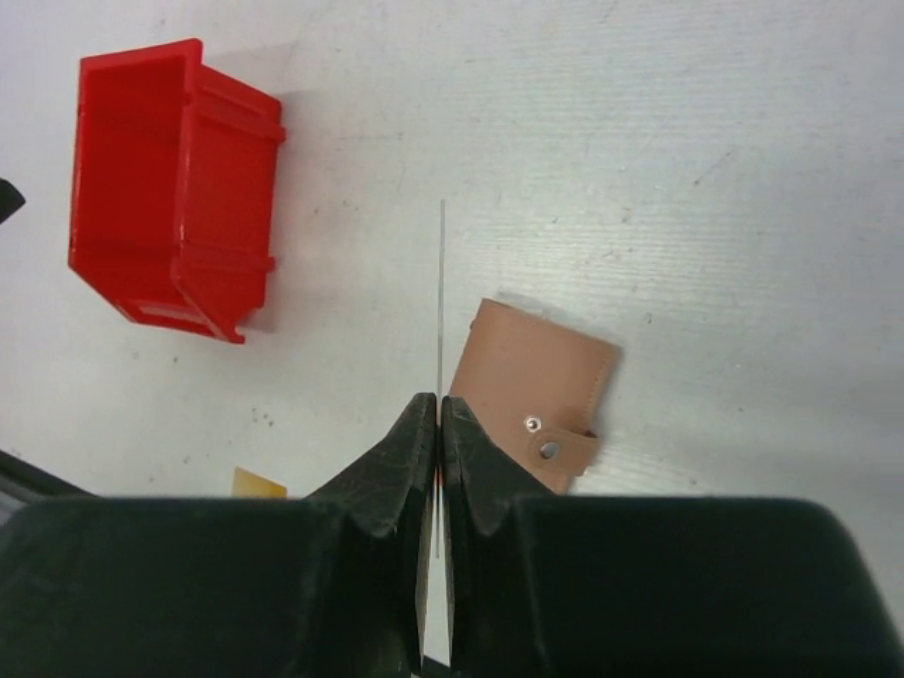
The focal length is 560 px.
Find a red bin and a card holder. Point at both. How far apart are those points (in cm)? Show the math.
Red bin: pixel (184, 198), depth ≈ 32.1 cm
Card holder: pixel (531, 375), depth ≈ 28.6 cm
Gap across the image ≈ 22.0 cm
Depth gap = 32.1 − 28.6 = 3.5 cm
Straight-line distance = √(gap across the image² + depth gap²) = √(22.0² + 3.5²) = 22.3 cm
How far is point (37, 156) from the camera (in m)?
0.54
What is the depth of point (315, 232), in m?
0.38
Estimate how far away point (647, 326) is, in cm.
27.5
